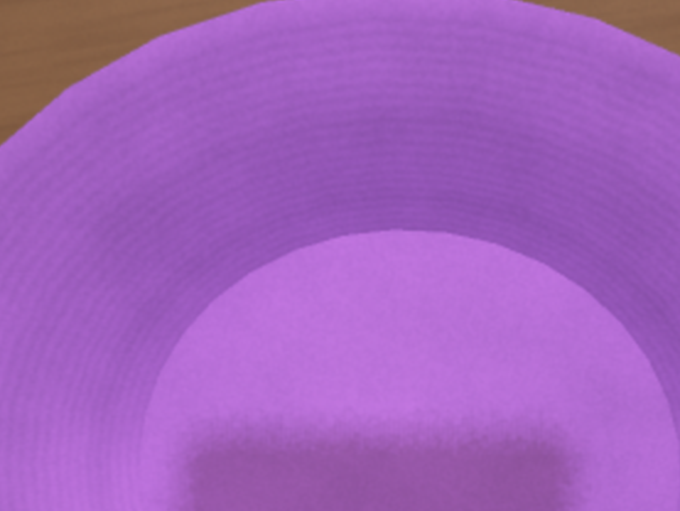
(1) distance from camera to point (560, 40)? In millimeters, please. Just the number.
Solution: 108
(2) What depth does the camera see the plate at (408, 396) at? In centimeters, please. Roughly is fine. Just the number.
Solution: 14
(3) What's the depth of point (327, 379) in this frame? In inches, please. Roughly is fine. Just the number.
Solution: 6
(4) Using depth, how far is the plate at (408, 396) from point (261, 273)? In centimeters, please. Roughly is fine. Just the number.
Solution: 3
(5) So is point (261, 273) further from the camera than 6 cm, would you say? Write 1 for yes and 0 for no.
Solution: 1
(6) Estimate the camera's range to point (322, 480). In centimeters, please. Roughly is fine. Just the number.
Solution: 15
